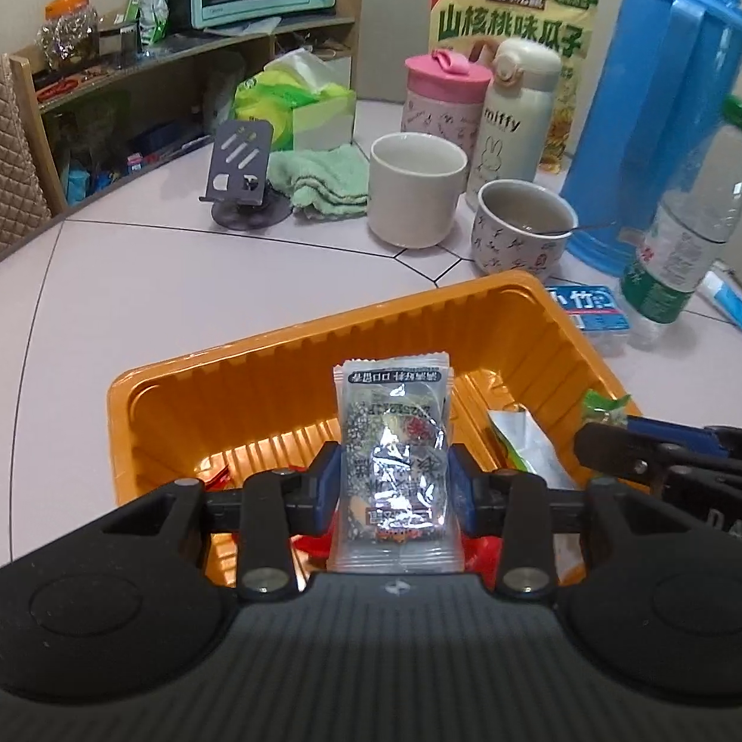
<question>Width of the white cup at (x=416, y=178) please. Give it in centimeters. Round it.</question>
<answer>approximately 8 cm</answer>
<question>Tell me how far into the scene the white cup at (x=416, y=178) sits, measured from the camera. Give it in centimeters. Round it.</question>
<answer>approximately 33 cm</answer>
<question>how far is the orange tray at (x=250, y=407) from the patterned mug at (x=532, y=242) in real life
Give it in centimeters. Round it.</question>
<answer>approximately 23 cm</answer>
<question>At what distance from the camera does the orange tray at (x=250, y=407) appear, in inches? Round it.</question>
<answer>approximately 10 in</answer>
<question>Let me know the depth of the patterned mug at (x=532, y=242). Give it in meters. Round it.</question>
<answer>approximately 0.32 m</answer>
